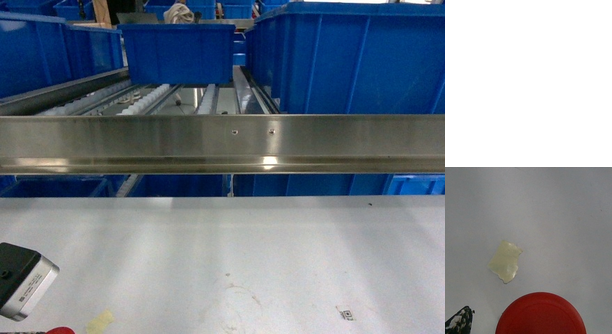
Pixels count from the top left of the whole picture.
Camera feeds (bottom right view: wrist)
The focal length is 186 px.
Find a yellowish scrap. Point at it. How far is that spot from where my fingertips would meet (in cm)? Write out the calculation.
Where the fingertips would meet: at (549, 313), depth ≈ 10.0 cm
Yellowish scrap: at (505, 261), depth ≈ 15.1 cm
Ahead = object depth − fingertip depth = 15.1 − 10.0 = 5.1 cm
Right of the fingertips ≈ -3.1 cm
Down from the fingertips ≈ -3.1 cm
Distance = √(ahead² + right² + down²) = √(5.1² + (-3.1)² + (-3.1)²) = 6.7 cm
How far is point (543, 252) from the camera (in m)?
0.157
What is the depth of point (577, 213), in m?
0.169
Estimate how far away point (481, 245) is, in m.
0.152
